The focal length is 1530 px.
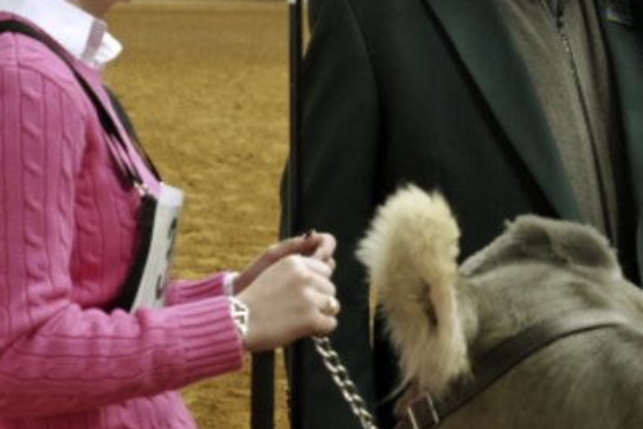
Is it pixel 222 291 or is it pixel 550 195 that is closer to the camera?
pixel 222 291

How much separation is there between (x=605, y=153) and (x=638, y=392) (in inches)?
37.6

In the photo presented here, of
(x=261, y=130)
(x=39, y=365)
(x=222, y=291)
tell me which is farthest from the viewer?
(x=261, y=130)

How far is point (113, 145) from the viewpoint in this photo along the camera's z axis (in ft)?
5.99

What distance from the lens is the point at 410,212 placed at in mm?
1561

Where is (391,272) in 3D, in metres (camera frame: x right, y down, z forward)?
(0.07, 0.06, 1.58)

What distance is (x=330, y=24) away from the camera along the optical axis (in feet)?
8.03

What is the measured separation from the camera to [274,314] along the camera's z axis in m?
1.74

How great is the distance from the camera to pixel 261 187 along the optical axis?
8352 millimetres

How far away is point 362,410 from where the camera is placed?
78.4 inches

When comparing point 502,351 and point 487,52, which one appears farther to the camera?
point 487,52

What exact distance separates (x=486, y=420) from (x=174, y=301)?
0.55 metres

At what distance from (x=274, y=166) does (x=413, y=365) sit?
7.34 m

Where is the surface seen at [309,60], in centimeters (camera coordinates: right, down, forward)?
(-2, -25, 251)

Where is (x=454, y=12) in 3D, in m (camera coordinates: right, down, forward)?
(0.21, -0.32, 2.43)

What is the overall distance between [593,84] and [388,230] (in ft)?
3.29

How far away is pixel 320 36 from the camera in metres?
2.47

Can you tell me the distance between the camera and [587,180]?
2.45m

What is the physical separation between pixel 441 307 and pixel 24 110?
0.52 meters

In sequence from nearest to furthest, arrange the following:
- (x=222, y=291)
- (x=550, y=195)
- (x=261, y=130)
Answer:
(x=222, y=291) < (x=550, y=195) < (x=261, y=130)

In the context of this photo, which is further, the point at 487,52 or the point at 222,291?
the point at 487,52

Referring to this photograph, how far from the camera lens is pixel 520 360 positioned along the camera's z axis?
1679mm

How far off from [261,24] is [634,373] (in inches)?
695
